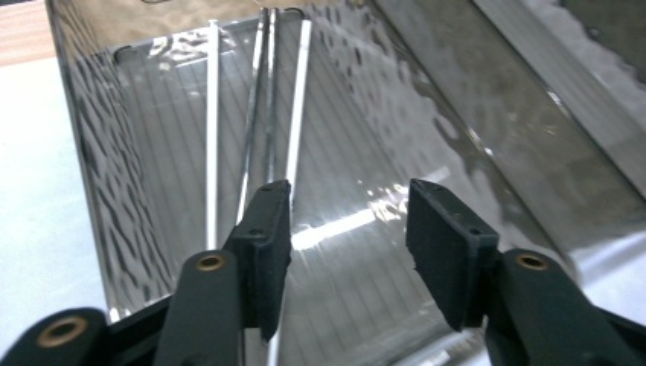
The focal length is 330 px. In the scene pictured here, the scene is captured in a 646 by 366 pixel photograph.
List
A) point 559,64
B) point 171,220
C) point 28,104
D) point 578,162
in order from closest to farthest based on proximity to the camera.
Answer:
1. point 578,162
2. point 171,220
3. point 28,104
4. point 559,64

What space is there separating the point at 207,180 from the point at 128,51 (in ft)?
0.41

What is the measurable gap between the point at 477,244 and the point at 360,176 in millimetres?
145

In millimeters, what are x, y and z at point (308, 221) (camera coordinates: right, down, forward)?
(-8, 23, 197)

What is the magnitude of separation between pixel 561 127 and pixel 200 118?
20.7 centimetres

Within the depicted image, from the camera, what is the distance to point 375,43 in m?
0.20

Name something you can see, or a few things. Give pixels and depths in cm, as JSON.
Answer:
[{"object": "chopsticks", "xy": [270, 96], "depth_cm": 23.2}]

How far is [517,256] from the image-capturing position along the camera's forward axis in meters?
0.07

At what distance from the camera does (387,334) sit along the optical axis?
175 millimetres

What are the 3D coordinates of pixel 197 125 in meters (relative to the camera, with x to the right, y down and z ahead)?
(-0.082, -0.038, 0.218)

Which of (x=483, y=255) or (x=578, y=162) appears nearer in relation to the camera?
(x=483, y=255)

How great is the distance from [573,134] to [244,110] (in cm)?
18.8

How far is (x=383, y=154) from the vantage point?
0.22 metres

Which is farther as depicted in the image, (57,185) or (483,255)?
(57,185)

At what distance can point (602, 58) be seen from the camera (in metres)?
0.26

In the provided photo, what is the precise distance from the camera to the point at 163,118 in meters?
0.22

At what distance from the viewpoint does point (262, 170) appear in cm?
20.9

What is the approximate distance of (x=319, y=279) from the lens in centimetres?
18.3
